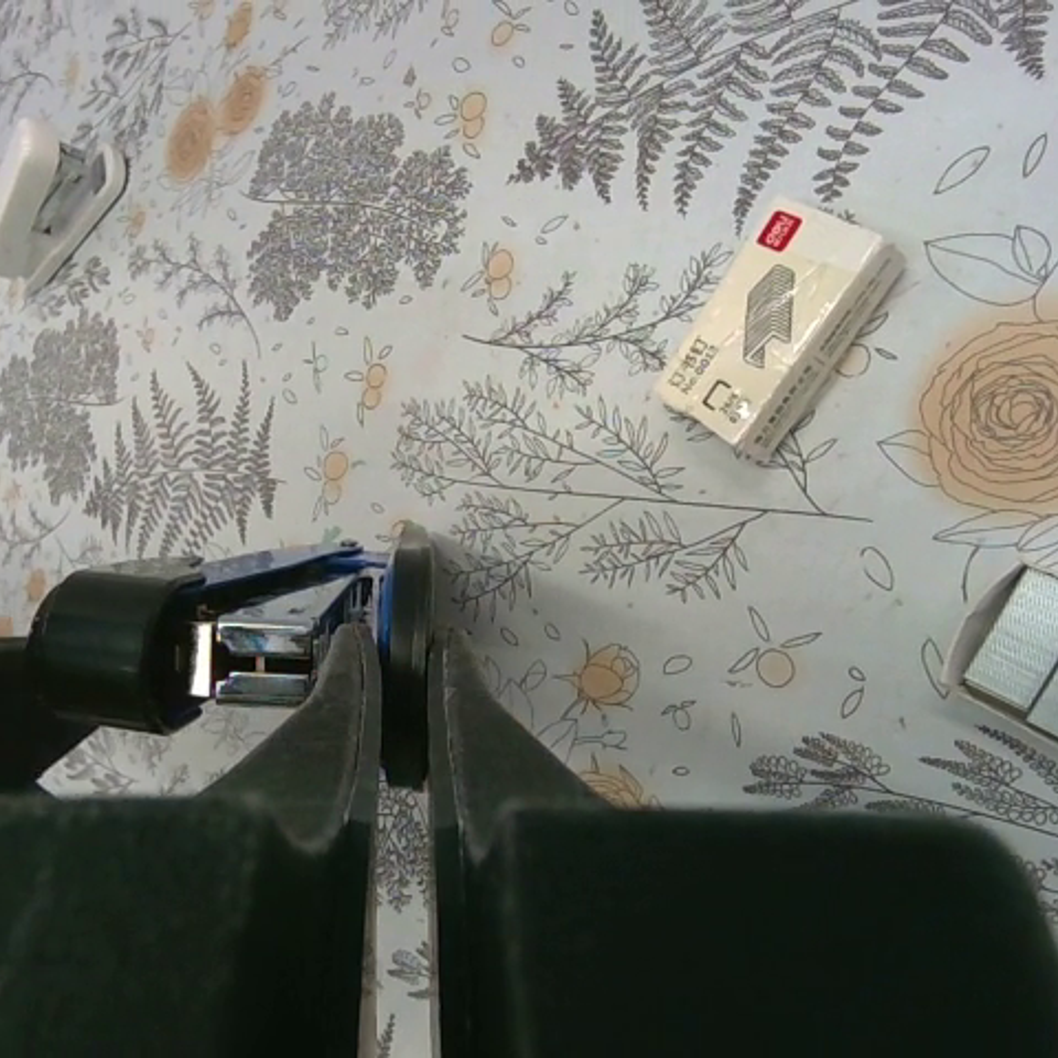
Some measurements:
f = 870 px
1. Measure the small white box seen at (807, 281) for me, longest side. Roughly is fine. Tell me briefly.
Somewhere around 2 inches.
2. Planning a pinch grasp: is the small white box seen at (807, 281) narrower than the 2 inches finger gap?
yep
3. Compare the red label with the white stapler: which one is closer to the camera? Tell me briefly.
That would be the red label.
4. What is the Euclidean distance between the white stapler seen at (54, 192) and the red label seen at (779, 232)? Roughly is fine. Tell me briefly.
It comes to 15 inches.
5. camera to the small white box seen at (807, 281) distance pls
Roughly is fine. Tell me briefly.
The small white box seen at (807, 281) sits about 8 inches away.
